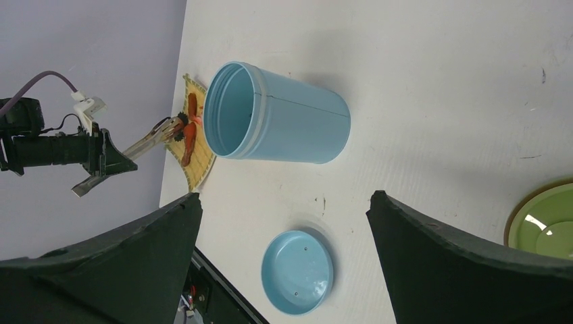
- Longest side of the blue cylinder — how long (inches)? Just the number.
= 7.1
